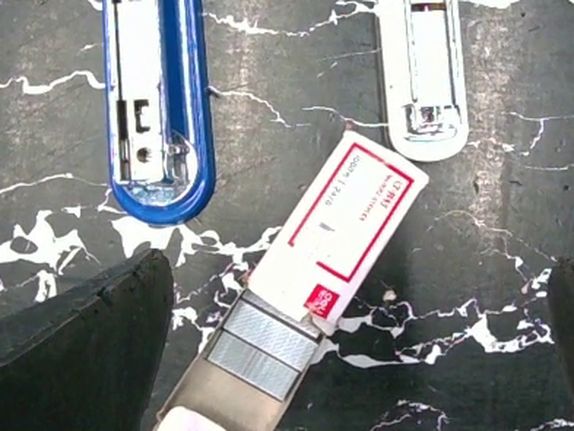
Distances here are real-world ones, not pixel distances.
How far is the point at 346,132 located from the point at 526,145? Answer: Roughly 73 millimeters.
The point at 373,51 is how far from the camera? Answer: Around 238 millimeters.
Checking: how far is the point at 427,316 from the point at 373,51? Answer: It's about 104 millimeters.
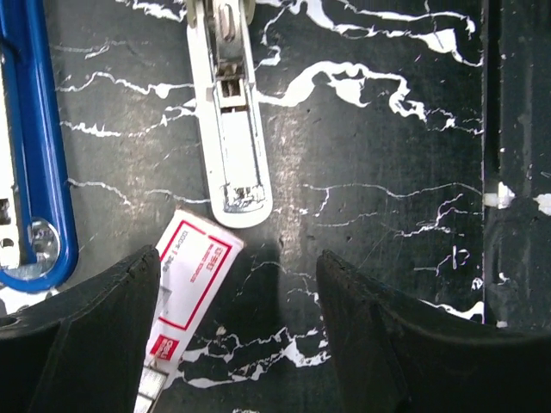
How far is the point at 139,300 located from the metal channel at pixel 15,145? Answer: Roughly 89 millimeters.
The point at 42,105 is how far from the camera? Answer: Around 163 millimeters.
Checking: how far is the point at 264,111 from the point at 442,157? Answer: It's about 101 millimeters.
